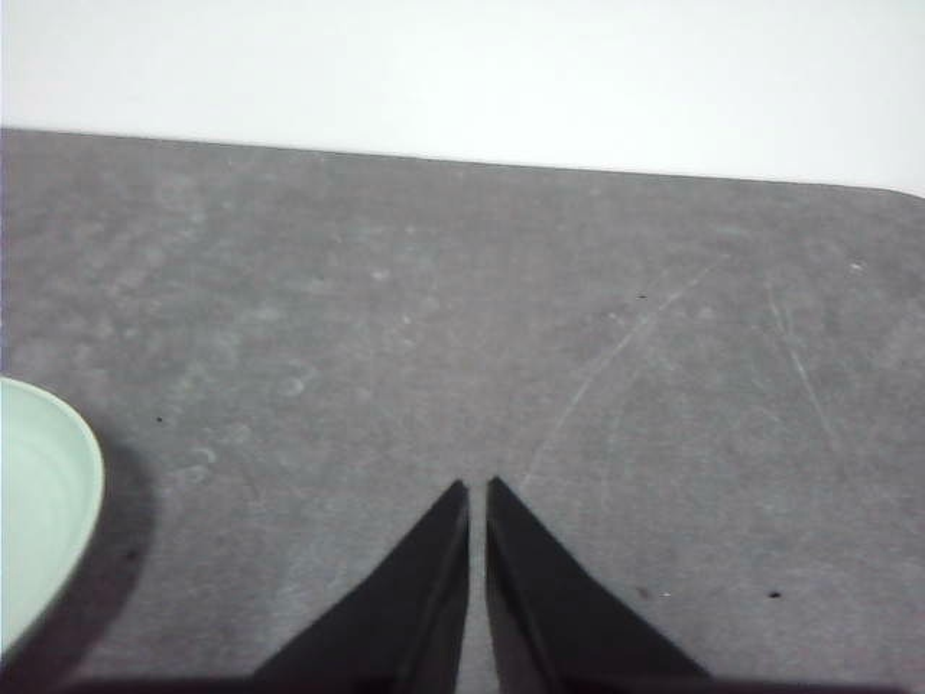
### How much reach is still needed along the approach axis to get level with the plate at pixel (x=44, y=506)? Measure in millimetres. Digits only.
120

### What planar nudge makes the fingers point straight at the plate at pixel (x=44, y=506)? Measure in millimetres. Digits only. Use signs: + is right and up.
-176, -85

